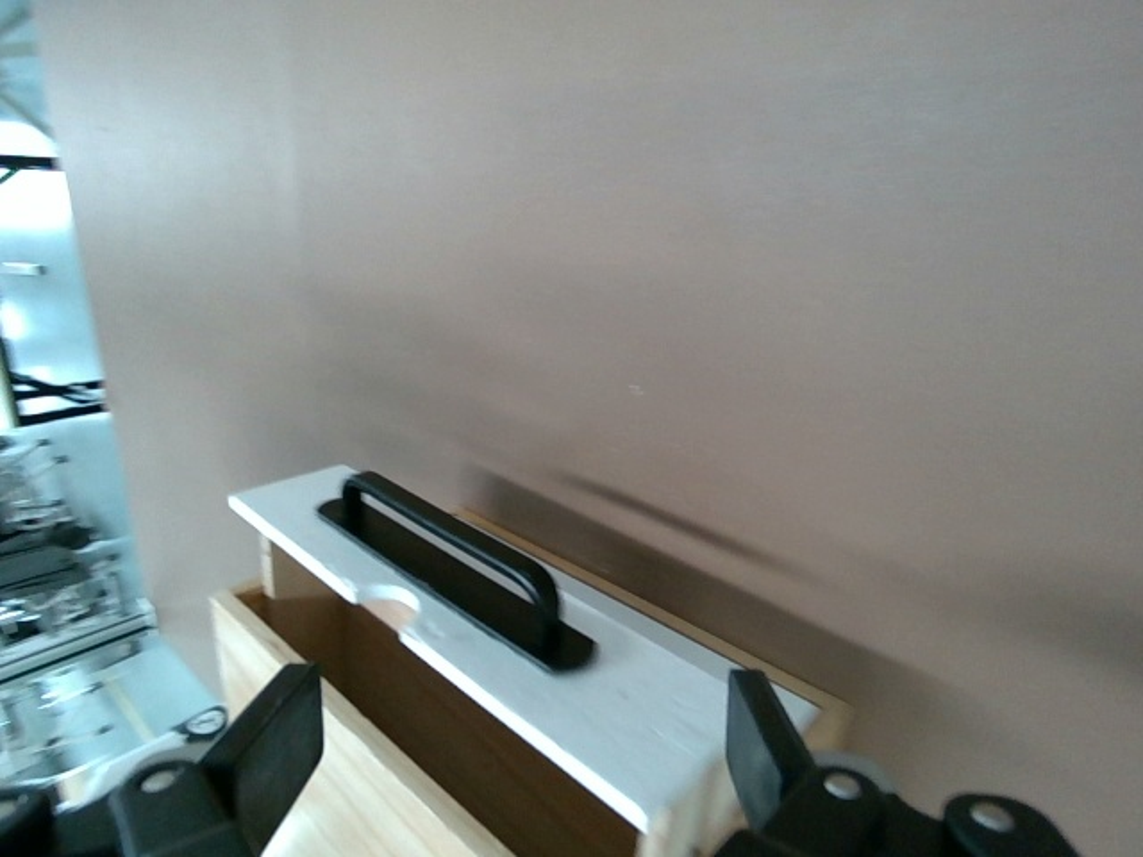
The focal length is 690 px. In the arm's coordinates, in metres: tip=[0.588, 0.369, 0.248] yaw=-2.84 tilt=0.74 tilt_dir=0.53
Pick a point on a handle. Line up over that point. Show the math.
Handle: pixel (493, 554)
Going straight down, the gripper lands at: (878, 449)
Offset right in the picture ≈ -0.120 m
Offset up in the picture ≈ -0.038 m
Picture right, in the arm's axes = (cos(yaw), sin(yaw)) = (cos(-2.84), sin(-2.84)) = (-0.955, -0.297)
Picture up, in the arm's axes = (-sin(yaw), cos(yaw)) = (0.297, -0.955)
Move = offset right · picture right + offset up · picture up = -0.120 · (-0.955, -0.297) + (-0.038) · (0.297, -0.955) = (0.103, 0.072) m
Goal = tip + move = (0.588, 0.369) + (0.103, 0.072) = (0.691, 0.441) m
Length of the move = √(0.103² + 0.072²) = 0.126 m
Lined up already (within 0.02 m)? 0.126 ≥ 0.02, so no
